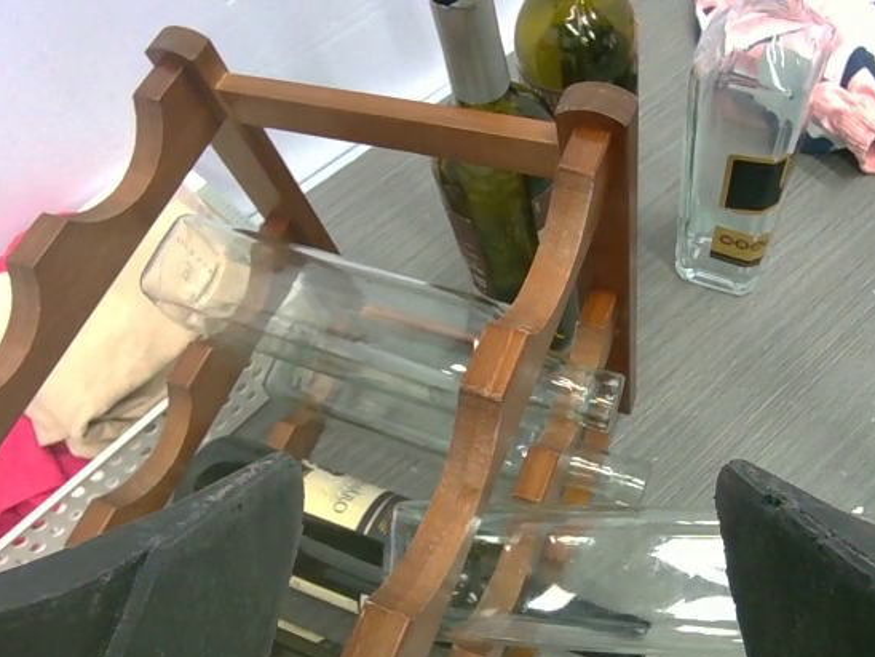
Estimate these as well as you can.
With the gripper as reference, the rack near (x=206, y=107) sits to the left.
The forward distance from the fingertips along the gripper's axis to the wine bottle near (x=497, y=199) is 23.0 cm.
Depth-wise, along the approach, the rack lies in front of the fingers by 23.8 cm.
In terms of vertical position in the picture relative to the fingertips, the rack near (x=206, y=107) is further up.
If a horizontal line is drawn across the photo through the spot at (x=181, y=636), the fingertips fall above it.
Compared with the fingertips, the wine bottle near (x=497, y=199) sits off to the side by 0.9 cm to the left.
